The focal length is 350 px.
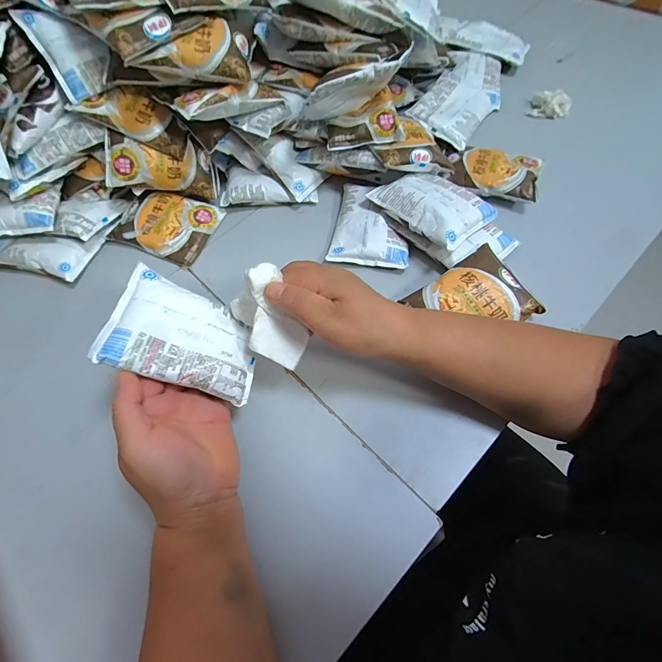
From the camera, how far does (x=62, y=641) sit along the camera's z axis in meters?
0.29

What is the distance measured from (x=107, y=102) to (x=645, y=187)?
3.391 ft

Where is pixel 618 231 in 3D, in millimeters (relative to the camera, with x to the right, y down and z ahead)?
(816, -283, 1008)

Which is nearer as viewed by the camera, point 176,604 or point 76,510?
point 176,604

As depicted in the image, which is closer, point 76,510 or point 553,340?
point 553,340

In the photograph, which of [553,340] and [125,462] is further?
[553,340]

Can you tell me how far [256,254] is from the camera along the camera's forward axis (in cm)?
46.7

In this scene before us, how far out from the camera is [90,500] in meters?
0.36

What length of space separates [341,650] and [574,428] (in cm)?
24.8

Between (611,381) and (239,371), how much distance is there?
30.2cm

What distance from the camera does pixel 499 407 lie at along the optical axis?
313 mm

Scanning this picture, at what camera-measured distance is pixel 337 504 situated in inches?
12.58

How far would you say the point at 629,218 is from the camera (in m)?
0.94

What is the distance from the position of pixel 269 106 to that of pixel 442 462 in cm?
44.0

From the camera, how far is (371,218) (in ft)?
1.42

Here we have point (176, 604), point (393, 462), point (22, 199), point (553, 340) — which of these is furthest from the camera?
point (22, 199)

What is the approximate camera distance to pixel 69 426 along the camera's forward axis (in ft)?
1.30

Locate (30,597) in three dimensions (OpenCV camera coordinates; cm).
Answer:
(-25.4, 22.6, 30.0)

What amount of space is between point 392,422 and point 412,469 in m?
0.05

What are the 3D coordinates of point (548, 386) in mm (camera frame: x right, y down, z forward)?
(177, 45, 289)

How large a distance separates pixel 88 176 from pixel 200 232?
0.17m

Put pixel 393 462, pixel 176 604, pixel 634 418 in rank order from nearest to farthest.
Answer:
pixel 176 604 → pixel 634 418 → pixel 393 462

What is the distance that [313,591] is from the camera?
0.940 ft
